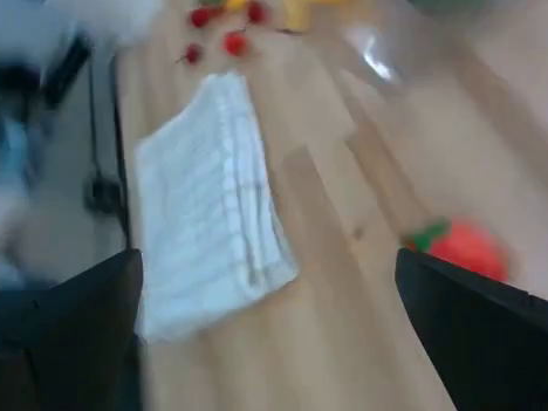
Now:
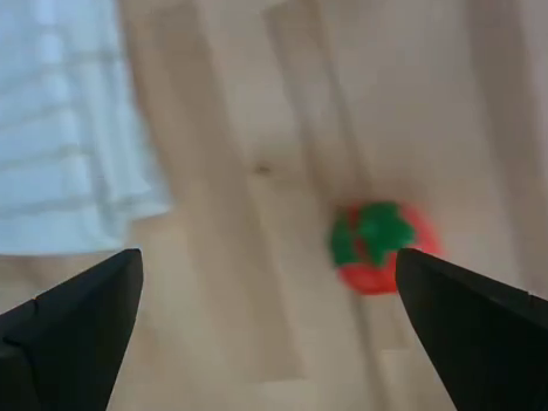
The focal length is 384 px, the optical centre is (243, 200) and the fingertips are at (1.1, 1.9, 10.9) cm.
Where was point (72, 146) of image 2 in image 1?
[234, 233]
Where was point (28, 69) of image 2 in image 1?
[218, 197]
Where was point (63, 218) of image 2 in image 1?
[227, 281]
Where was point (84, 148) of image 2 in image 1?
[241, 233]
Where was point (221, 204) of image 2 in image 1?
[333, 265]
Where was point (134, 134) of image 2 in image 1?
[273, 226]
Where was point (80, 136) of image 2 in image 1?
[239, 226]
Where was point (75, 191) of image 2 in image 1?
[234, 260]
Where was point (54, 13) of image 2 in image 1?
[233, 165]
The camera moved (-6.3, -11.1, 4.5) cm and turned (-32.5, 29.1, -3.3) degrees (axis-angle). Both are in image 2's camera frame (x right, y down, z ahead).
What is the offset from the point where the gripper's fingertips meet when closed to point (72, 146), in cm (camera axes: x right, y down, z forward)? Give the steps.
In image 1: (234, 233)
Lens distortion: small
Without the rotation = (234, 233) rotated by (32.5, -29.1, 3.3) degrees = (-1, -30)
Parallax in y = -30 - 146 = -176 px
Pixels from centre = -30 - 200 = -230 px
Depth = (focal length · move down - pixels from centre · move ahead) / parallax = (384 · (-11.1) - (-230) · 4.5) / (-176) = (-4262.4 - (-1035)) / (-176) = -3227.4 / (-176) = 18.3 cm
Right of the camera ≈ -8.3 cm
Down from the camera ≈ -2.6 cm
From the fingertips = (right, down, depth) - fingertips = (-8.3, -2.6, 18.3) - (1.1, 1.9, 10.9) = (-9.4, -4.5, 7.4) cm
Would the fingertips close on that exact spot? no
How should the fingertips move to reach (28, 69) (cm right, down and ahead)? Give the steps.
In image 1: (218, 197)
Lens distortion: small
Without the rotation = (218, 197) rotated by (32.5, -29.1, 3.3) degrees = (-36, -95)
Parallax in y = -95 - 69 = -164 px
Pixels from centre = -95 - 200 = -295 px
Depth = (focal length · move down - pixels from centre · move ahead) / parallax = (384 · (-11.1) - (-295) · 4.5) / (-164) = (-4262.4 - (-1327.5)) / (-164) = -2934.9 / (-164) = 17.9 cm
Right of the camera ≈ -10.2 cm
Down from the camera ≈ -6.2 cm
From the fingertips = (right, down, depth) - fingertips = (-10.2, -6.2, 17.9) - (1.1, 1.9, 10.9) = (-11.3, -8.1, 7.0) cm
Would the fingertips close on that exact spot? no
